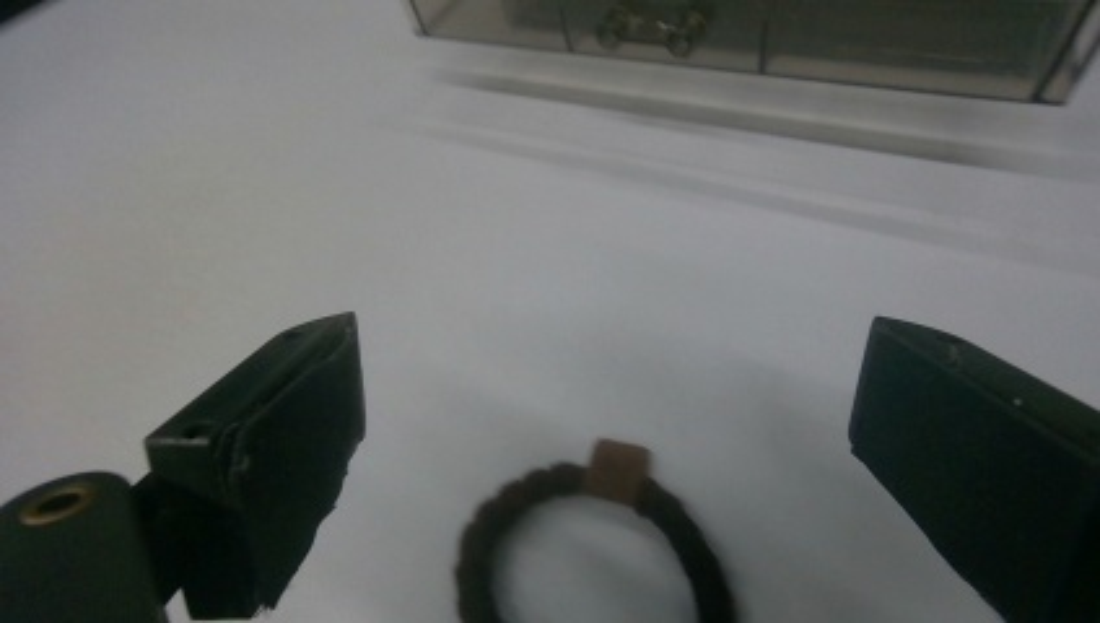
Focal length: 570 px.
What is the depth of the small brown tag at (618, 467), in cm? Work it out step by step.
Real size ≈ 1.5 cm
Endpoints: (610, 500), (624, 445)
Size in the image = √((624 - 610)² + (500 - 445)²) = 57 px
Depth = focal length × real size / size in the image = 570 × 1.5 / 57 = 15.0 cm
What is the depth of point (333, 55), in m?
0.325
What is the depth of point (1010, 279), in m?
0.158
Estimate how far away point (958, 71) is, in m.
0.154
